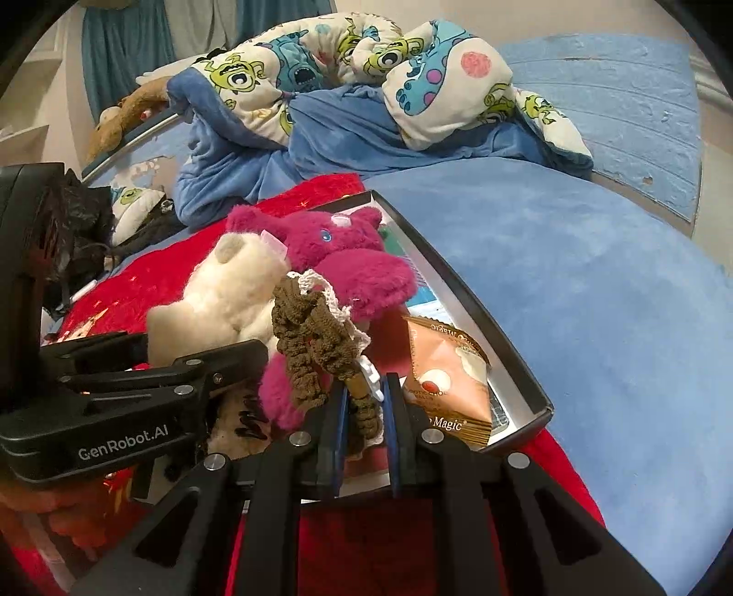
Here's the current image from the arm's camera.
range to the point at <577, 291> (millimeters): 186
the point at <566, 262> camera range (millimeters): 216
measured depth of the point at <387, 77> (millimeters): 585
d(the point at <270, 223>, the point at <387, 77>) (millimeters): 726
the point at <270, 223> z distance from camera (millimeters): 186
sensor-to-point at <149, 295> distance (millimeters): 385
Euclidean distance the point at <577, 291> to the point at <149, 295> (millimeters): 586
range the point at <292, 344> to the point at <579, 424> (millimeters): 155
